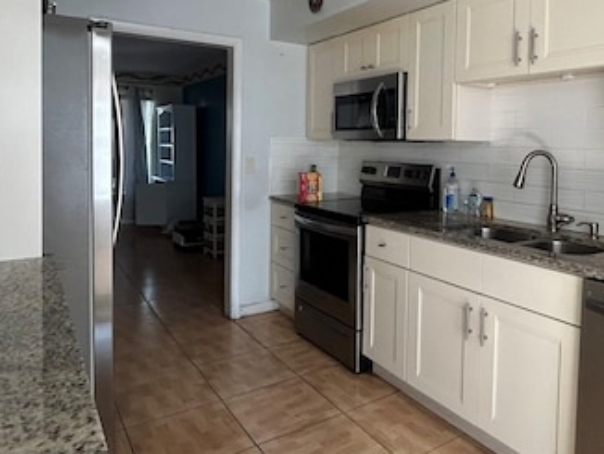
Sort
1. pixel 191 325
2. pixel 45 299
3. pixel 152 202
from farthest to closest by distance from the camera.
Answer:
1. pixel 152 202
2. pixel 191 325
3. pixel 45 299

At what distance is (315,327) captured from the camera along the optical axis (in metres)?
3.22

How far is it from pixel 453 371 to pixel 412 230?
0.65 meters

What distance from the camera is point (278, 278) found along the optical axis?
3825mm

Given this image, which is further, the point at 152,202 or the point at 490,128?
the point at 152,202

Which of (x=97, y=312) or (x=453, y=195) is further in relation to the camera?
(x=453, y=195)

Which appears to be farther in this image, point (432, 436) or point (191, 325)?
point (191, 325)

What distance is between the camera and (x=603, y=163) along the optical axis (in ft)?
6.80

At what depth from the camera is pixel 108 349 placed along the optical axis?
7.21 feet

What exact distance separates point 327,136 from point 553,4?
1928mm

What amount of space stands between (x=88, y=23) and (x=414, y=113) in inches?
65.1

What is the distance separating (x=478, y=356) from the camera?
208 cm

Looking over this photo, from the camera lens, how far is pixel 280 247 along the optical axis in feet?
12.3

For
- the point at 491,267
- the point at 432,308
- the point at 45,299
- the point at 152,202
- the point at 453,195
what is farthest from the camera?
the point at 152,202

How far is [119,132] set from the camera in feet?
7.09

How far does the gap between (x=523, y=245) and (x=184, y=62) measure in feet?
16.8

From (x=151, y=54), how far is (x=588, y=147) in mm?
4815

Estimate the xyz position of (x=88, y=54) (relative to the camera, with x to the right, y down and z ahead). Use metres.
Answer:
(-0.82, -0.69, 1.96)

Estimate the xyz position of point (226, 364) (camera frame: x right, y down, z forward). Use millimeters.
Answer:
(-410, 765, 3081)

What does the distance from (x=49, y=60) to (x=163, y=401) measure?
1.69 metres

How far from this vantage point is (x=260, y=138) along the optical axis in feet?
12.1

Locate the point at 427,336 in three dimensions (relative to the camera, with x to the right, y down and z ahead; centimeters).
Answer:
(60, 50, 237)

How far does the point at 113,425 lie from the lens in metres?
2.27
